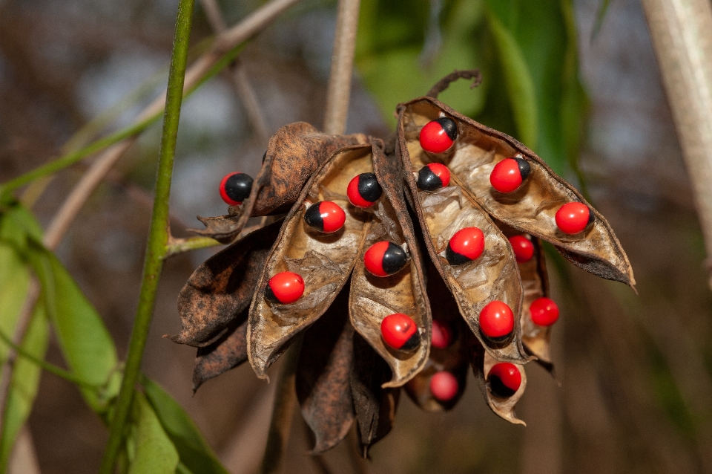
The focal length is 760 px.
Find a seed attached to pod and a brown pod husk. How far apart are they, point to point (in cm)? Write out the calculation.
Seed attached to pod: at (325, 216), depth ≈ 11.5 cm
Brown pod husk: at (391, 287), depth ≈ 11.9 cm
Offset in the image plane ≈ 1.5 cm
Depth offset = 11.9 - 11.5 = 0.4 cm
Total distance = sqrt(offset in the image plane^2 + depth offset^2) = sqrt(1.5^2 + 0.4^2) = 1.6 cm
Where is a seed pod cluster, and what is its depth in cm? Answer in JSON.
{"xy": [390, 268], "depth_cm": 11.1}
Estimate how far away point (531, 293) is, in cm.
13.2
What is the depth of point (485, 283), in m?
0.120
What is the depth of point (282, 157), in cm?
11.2
